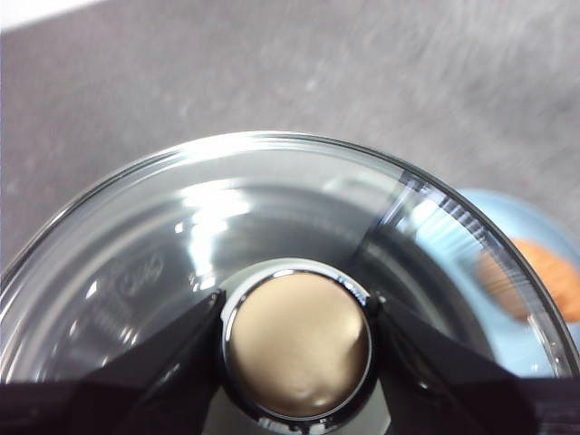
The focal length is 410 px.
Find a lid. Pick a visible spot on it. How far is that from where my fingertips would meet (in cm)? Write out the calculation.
Where the fingertips would meet: at (296, 301), depth: about 13.3 cm
Lid: at (212, 207), depth: about 19.2 cm
Ahead = object depth - fingertip depth = 19.2 - 13.3 = 5.9 cm
Right of the fingertips: about -3.9 cm
Down from the fingertips: about -3.2 cm
Total distance = sqrt(ahead^2 + right^2 + down^2) = sqrt(5.9^2 + (-3.9)^2 + (-3.2)^2) = 7.8 cm
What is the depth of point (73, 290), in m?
0.164
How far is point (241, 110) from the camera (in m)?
0.471
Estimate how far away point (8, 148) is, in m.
0.412
